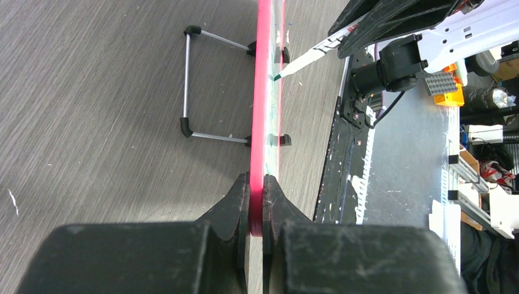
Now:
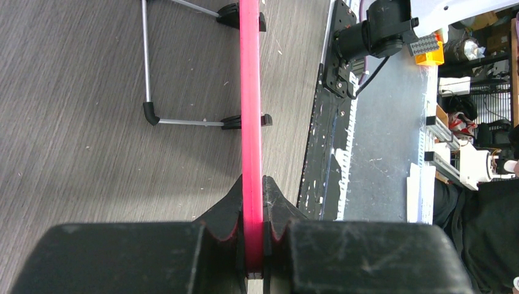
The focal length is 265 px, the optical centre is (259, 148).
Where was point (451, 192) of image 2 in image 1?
[483, 240]
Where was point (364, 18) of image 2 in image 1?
[378, 57]
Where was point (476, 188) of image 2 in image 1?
[512, 237]
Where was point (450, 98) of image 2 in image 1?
[482, 146]
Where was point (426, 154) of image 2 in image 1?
[449, 192]
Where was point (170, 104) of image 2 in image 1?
[202, 119]
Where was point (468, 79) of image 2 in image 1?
[500, 127]
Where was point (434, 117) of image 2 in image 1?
[457, 156]
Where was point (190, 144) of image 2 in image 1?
[217, 155]
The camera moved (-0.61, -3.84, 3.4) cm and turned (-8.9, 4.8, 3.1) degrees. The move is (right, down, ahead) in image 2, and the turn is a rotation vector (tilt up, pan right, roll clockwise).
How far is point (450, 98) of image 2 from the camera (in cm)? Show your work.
Match in image 1: (482, 146)
Lens distortion: small
Corrected for the turn = (482, 146) rotated by (8.9, -4.8, -3.1) degrees = (448, 95)
Parallax in y = 95 - 98 = -3 px, too small to triangulate
Depth by eye ≈ 351.4 cm
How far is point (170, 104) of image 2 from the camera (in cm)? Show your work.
Match in image 1: (202, 119)
Lens distortion: small
Corrected for the turn = (202, 119) rotated by (8.9, -4.8, -3.1) degrees = (173, 79)
Parallax in y = 79 - 104 = -25 px
Pixels from centre = 79 - 148 = -69 px
Depth = (focal length × move down - pixels from centre × move ahead) / parallax = (265 × (-3.84) - (-69) × 3.4) / (-25) = (-1017.6 - (-234.6)) / (-25) = -783 / (-25) = 31.3 cm
